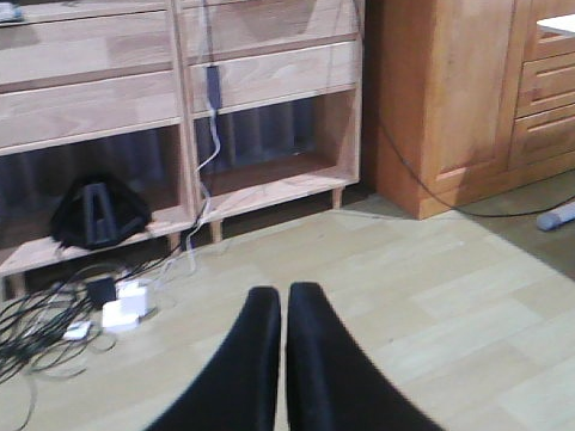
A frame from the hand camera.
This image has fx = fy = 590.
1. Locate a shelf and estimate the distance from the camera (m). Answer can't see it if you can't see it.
(142, 72), 1.53m
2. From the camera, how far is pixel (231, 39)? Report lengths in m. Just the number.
1.60
